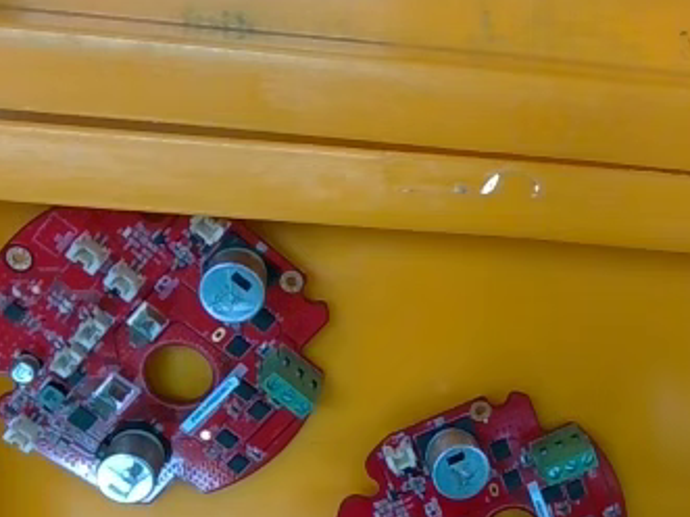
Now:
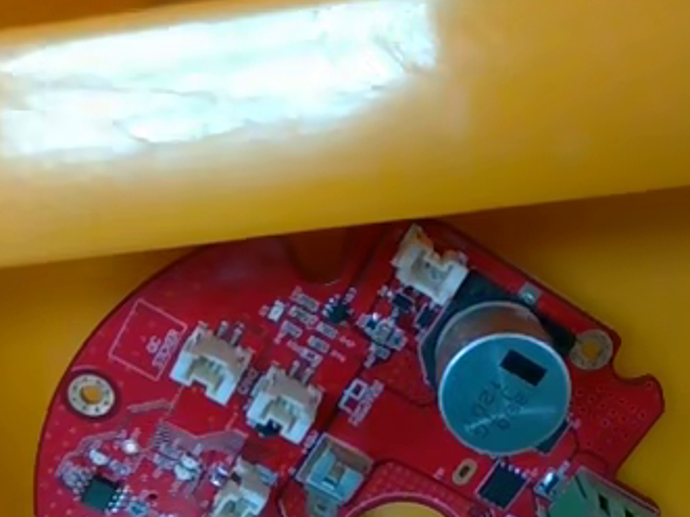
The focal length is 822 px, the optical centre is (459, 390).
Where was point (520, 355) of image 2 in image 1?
[240, 274]
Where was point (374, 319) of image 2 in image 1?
[178, 246]
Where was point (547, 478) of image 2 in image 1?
[262, 346]
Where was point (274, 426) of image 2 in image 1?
[116, 291]
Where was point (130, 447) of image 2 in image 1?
[35, 290]
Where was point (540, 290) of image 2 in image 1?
[267, 246]
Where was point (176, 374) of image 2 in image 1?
[68, 255]
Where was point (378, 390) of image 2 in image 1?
[176, 283]
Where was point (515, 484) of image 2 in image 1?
[245, 346]
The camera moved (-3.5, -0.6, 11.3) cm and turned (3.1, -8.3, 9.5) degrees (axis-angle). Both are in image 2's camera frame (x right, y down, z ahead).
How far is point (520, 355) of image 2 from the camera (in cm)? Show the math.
Match in image 1: (240, 274)
Lens distortion: small
With the camera's turn undone = (240, 274) rotated by (-3.1, 8.3, -9.5) degrees = (352, 348)
Parallax in x = 352 − 520 = -168 px
Pixels from centre = 352 − 459 = -107 px
Depth = (focal length × move right − pixels from centre × move ahead) ÷ parallax = (822 × (-3.5) − (-107) × 11.3) ÷ (-168) = (-2877 − (-1209.1)) ÷ (-168) = -1667.9 ÷ (-168) = 9.9 cm
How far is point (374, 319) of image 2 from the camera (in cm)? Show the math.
Match in image 1: (178, 246)
Lens distortion: small
With the camera's turn undone = (178, 246) rotated by (-3.1, 8.3, -9.5) degrees = (291, 332)
Parallax in x = 291 − 374 = -83 px
Pixels from centre = 291 − 459 = -168 px
Depth = (focal length × move right − pixels from centre × move ahead) ÷ parallax = (822 × (-3.5) − (-168) × 11.3) ÷ (-83) = (-2877 − (-1898.4)) ÷ (-83) = -978.6 ÷ (-83) = 11.8 cm
